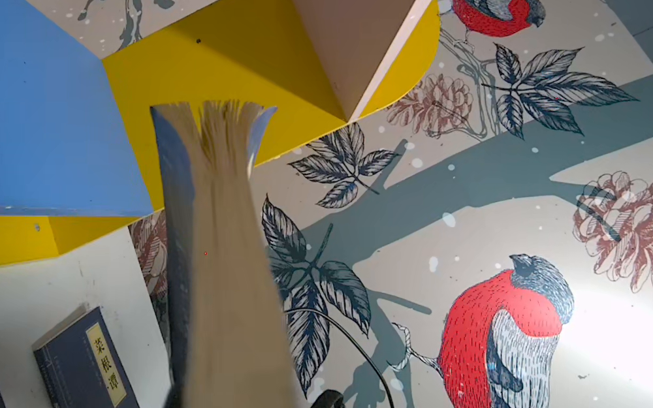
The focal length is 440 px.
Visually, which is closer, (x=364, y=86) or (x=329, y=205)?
(x=364, y=86)

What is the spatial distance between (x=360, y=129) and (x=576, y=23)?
400mm

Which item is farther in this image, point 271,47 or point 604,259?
point 604,259

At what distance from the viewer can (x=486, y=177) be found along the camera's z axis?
33.71 inches

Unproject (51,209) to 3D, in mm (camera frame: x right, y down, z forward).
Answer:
(-194, 5, 280)

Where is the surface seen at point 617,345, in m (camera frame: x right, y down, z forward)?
(0.426, 0.194, 0.853)

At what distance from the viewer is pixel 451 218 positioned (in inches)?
33.49

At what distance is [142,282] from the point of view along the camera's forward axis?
758 millimetres

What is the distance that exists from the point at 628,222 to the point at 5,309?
35.69 inches

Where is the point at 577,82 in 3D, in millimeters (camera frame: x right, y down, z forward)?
(408, -201, 869)

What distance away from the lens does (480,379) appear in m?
0.844

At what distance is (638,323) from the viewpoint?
85.5cm

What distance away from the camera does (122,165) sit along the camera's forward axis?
454mm

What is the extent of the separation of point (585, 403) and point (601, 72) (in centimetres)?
50.0

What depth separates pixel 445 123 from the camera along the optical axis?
0.862 m

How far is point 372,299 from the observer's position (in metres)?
0.842

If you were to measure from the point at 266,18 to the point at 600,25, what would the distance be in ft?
2.100

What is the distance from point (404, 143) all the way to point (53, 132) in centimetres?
64.9

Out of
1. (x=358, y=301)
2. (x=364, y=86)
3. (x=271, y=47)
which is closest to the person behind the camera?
(x=364, y=86)

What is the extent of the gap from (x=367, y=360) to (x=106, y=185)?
58.3cm

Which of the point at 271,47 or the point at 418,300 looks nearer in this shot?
the point at 271,47

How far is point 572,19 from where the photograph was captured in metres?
0.880

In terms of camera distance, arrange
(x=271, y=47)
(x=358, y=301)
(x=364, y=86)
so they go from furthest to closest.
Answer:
(x=358, y=301) → (x=271, y=47) → (x=364, y=86)
